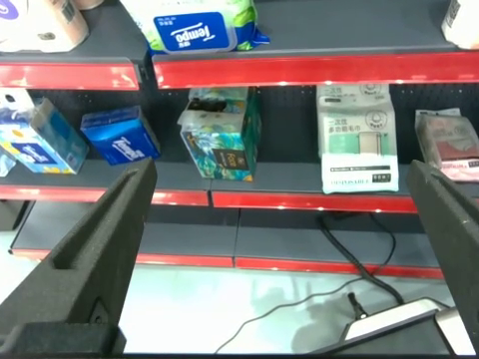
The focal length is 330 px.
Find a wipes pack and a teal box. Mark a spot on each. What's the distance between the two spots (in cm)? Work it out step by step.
Wipes pack: at (355, 111), depth ≈ 77.6 cm
Teal box: at (32, 133), depth ≈ 71.4 cm
Difference in the image plane ≈ 73.0 cm
Depth difference = 77.6 - 71.4 = 6.2 cm
Distance = sqrt(difference in the image plane^2 + depth difference^2) = sqrt(73.0^2 + 6.2^2) = 73.3 cm
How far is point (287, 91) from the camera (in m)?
0.91
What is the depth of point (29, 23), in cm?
45.5
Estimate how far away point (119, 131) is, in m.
0.75
